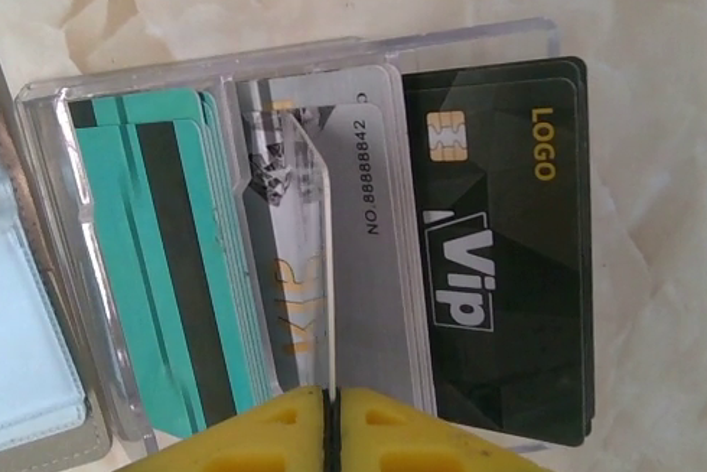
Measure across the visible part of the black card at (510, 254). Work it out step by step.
True span ≈ 8.7 cm
Opposite edges: (493, 66), (528, 436)
Apparent span = √((528 - 493)² + (436 - 66)²) = 372 px
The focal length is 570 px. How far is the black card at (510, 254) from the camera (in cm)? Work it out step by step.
Depth = focal length · true span / apparent span = 570 · 8.7 / 372 = 13.3 cm
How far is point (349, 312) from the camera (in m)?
0.13
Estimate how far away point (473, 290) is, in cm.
13.1
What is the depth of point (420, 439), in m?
0.07
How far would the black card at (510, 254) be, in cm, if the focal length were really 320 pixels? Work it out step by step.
Depth = focal length · true span / apparent span = 320 · 8.7 / 372 = 7.5 cm
